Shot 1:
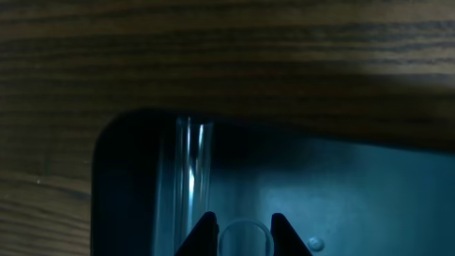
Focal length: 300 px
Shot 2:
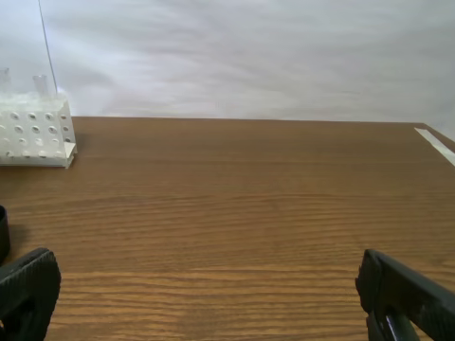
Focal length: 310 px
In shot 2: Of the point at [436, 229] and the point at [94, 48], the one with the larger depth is the point at [94, 48].
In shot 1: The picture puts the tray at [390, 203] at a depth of 14.3 cm.
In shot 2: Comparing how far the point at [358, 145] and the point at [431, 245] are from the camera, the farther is the point at [358, 145].
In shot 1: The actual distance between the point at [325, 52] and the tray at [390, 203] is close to 7.9 cm.
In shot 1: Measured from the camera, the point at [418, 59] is 13.0 cm away.
